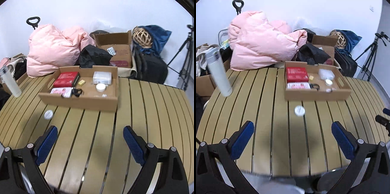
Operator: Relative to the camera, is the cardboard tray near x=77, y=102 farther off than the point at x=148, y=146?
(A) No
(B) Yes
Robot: B
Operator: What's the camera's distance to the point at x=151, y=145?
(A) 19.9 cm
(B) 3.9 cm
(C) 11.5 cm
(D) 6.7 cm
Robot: D
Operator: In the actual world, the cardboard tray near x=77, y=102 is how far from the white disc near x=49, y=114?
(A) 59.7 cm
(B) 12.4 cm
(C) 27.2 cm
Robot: B
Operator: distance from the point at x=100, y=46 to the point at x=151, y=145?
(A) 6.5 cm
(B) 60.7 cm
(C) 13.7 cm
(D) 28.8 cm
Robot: B
